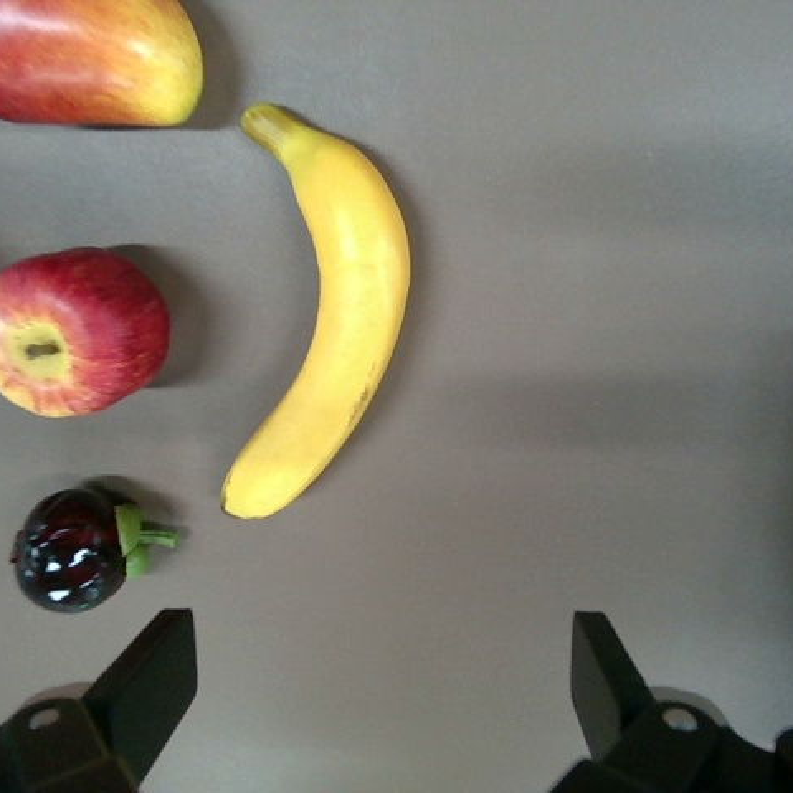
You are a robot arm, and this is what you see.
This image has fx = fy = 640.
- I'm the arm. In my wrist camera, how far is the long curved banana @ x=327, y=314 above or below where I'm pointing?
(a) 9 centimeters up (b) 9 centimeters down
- a
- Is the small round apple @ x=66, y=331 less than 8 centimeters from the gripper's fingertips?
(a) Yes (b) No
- b
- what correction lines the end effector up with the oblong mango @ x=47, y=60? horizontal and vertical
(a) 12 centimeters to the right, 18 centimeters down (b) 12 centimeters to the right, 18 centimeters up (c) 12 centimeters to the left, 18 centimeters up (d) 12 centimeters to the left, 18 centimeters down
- c
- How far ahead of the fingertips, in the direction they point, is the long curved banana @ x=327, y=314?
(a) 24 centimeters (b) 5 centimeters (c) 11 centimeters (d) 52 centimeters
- c
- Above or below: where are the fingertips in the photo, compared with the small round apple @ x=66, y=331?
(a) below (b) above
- a
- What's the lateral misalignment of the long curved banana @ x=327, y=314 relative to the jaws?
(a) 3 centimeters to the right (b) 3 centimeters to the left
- b
